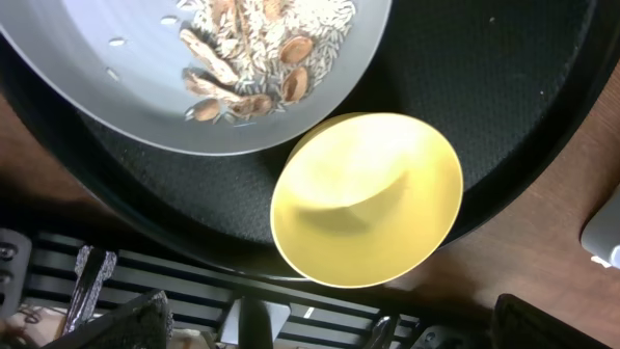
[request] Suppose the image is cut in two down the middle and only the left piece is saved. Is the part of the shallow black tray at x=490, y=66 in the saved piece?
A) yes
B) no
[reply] B) no
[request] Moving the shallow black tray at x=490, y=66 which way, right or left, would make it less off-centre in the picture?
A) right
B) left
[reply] B) left
